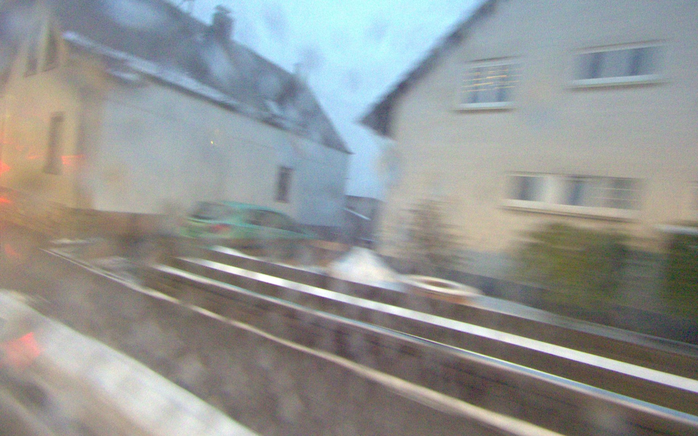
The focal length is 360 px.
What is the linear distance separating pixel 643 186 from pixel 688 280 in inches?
128

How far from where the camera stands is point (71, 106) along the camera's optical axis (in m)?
9.81

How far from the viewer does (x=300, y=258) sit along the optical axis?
8.42 m

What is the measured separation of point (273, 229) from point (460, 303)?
15.0ft

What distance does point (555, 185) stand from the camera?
8040 millimetres

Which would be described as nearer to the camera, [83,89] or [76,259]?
[76,259]

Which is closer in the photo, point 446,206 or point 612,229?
point 612,229

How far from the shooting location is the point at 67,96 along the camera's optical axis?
9948 millimetres

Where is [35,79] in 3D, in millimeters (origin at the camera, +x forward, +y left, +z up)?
(11555, 10145, 4612)

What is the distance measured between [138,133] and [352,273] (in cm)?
735

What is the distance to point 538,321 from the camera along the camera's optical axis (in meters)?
6.22

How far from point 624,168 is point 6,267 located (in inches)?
467

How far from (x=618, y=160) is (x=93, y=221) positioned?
12.7 meters

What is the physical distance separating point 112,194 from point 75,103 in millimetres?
2497

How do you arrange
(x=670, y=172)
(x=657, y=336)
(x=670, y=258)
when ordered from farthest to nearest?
(x=670, y=172), (x=657, y=336), (x=670, y=258)

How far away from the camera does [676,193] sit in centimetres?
691

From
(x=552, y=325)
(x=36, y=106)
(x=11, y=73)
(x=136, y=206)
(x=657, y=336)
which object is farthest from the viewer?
(x=11, y=73)

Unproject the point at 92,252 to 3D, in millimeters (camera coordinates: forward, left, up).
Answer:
(8390, 6048, -565)

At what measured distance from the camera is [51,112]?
419 inches

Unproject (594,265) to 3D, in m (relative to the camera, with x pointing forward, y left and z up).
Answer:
(5.58, -3.79, -0.56)

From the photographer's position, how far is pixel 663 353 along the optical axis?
5282mm

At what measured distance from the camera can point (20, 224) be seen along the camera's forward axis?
1177 cm

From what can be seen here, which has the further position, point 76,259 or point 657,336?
point 76,259
